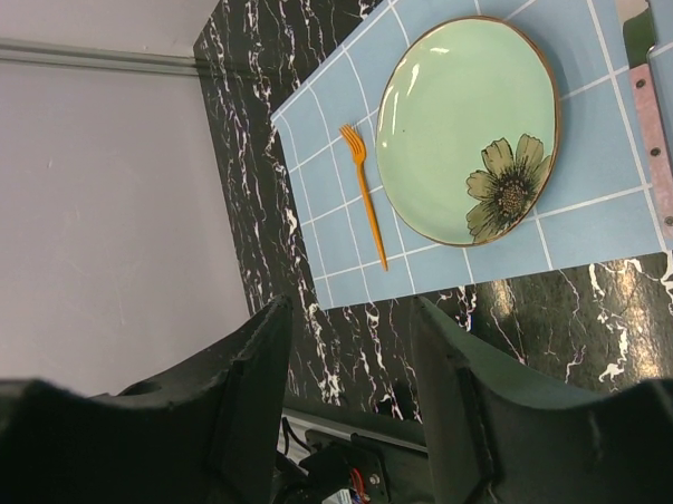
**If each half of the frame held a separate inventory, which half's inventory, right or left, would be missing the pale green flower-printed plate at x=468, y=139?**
Left

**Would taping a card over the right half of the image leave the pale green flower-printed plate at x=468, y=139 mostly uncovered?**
No

